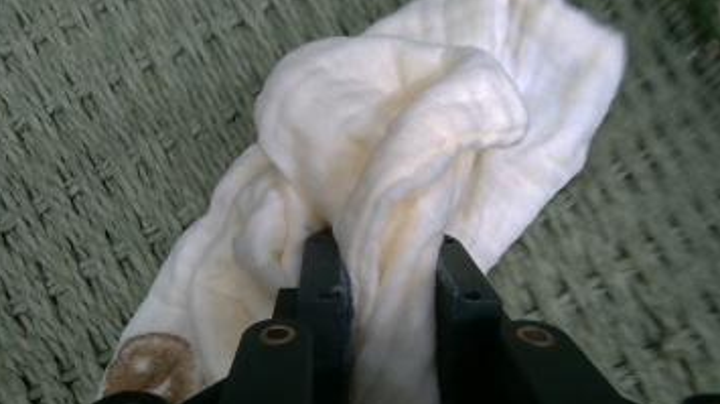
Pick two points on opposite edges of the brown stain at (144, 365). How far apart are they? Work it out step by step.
True span ≈ 1.8 cm
Edges: (114, 361), (190, 372)
Apparent span = √((190 − 114)² + (372 − 361)²) = 77 px
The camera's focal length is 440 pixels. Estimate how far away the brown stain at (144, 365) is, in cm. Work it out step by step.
Depth = focal length × true span / apparent span = 440 × 1.8 / 77 = 10.3 cm
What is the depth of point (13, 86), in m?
0.139
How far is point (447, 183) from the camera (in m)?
0.090
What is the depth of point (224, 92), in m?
0.137
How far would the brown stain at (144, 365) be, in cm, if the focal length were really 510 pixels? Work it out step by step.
Depth = focal length × true span / apparent span = 510 × 1.8 / 77 = 11.9 cm
